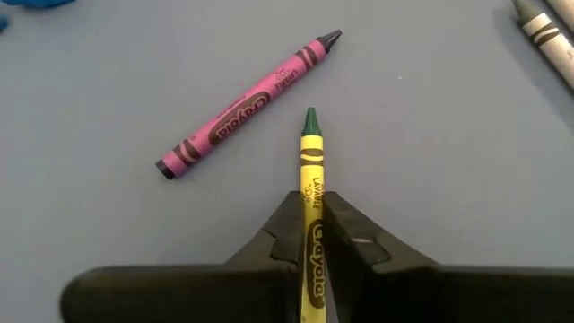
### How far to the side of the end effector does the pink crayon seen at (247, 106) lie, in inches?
left: 1.0 inches

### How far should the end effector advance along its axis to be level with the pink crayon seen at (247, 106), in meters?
0.013 meters

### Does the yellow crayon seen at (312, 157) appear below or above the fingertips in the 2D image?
above

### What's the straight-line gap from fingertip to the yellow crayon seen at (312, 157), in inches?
0.8 inches

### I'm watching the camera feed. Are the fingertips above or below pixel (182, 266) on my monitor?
above

